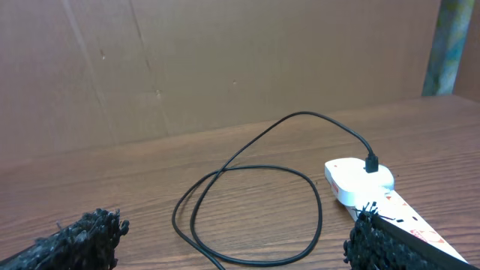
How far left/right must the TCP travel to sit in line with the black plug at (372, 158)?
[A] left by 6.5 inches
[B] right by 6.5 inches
B

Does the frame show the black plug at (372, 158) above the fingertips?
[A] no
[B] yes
B

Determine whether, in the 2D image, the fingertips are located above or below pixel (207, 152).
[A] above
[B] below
B

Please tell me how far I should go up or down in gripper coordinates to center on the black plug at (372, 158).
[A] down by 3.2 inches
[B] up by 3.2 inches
A

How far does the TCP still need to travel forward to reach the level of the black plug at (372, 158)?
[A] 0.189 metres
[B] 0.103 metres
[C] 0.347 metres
A

